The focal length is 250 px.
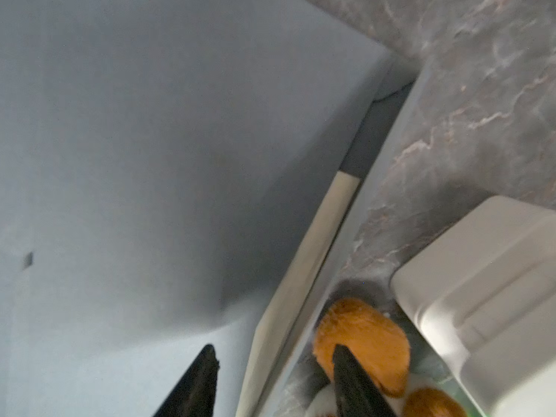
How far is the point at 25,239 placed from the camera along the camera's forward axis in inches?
3.11

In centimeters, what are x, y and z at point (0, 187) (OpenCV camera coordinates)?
(-8.1, -0.6, 7.4)

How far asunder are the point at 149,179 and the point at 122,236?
2.1 cm

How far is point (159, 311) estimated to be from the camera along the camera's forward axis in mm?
99

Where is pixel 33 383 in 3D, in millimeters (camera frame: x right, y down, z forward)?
(-92, 62, 94)

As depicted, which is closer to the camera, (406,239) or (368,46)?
(368,46)

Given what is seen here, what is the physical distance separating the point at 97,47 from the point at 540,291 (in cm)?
16.2

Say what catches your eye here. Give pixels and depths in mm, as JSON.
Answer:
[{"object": "pale strip", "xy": [303, 267], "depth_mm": 105}]

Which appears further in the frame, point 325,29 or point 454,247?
point 454,247

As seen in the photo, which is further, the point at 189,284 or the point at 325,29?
the point at 189,284

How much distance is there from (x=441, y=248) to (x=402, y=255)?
16mm

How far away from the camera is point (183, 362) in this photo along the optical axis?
109mm

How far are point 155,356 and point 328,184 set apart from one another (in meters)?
0.097

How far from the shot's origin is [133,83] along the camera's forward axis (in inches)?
2.88

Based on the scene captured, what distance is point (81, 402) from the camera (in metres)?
0.102

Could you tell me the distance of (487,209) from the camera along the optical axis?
4.29 inches

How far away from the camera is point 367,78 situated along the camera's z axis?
8.5cm

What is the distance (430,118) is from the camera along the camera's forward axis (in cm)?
9.4
